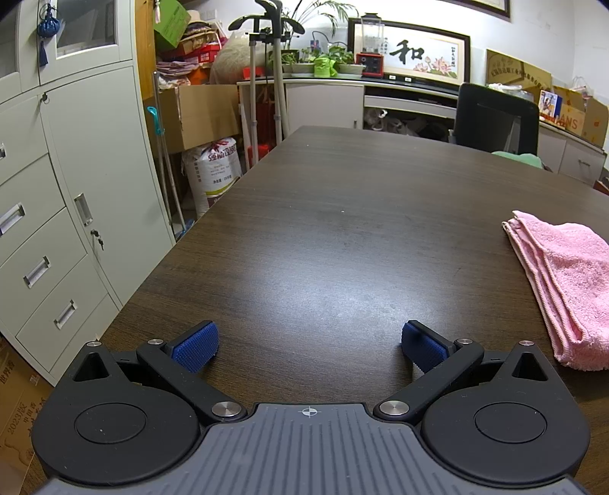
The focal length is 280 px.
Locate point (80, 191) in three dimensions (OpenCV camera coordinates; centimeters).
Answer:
(-69.2, -19.7, 62.7)

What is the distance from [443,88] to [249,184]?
5.535ft

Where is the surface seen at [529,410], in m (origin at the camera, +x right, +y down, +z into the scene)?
(0.054, 0.038, 0.047)

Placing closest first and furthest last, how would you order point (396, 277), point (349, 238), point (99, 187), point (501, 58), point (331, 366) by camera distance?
point (331, 366)
point (396, 277)
point (349, 238)
point (99, 187)
point (501, 58)

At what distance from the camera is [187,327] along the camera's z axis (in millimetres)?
154

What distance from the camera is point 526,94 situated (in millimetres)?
1052

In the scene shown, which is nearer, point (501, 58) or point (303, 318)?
point (303, 318)

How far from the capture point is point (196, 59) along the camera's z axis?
143.6 centimetres

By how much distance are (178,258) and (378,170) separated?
25.8 cm

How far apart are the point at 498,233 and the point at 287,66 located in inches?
60.87

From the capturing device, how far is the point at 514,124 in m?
0.96

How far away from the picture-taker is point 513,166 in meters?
0.42

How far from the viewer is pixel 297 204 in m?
0.27

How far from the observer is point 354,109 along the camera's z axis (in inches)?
50.81

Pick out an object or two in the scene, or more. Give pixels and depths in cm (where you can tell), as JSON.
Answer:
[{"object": "towel", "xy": [567, 278]}, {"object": "dark wooden counter", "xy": [343, 236], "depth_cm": 22.6}]

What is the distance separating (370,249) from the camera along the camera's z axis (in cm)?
21.2

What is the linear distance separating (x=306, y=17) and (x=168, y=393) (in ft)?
6.58

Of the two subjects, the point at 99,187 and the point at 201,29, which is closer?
the point at 99,187
